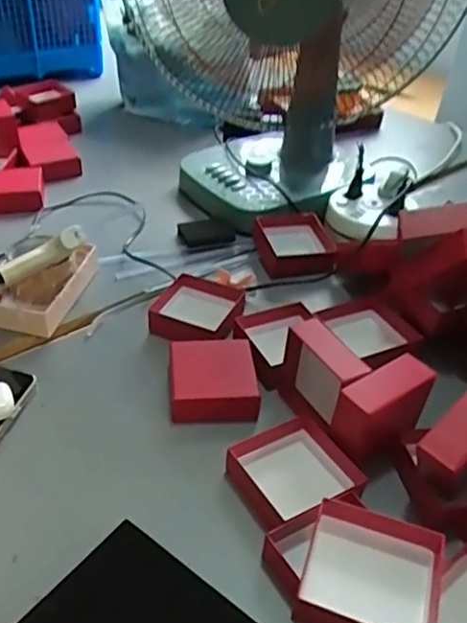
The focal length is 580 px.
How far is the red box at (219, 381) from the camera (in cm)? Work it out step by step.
Edges: (168, 381), (257, 381)
Actual size ≈ 9.3 cm
Size in pixels = 257 − 168 = 89 px
Distance = focal length × actual size ÷ size in pixels = 580 × 9.3 ÷ 89 = 60.6 cm
